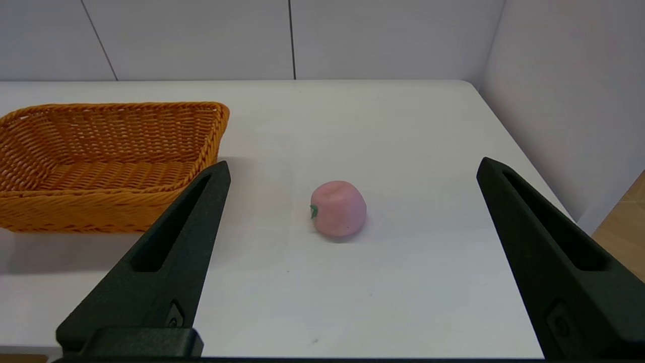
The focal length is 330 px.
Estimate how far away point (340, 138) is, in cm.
50.5
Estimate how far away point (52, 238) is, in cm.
36.2
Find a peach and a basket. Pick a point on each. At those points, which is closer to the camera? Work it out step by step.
Peach: at (337, 208), depth ≈ 32.5 cm
Basket: at (100, 108), depth ≈ 42.3 cm
Compare the depths: 32.5 < 42.3
Closer: peach
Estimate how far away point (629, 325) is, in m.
0.064
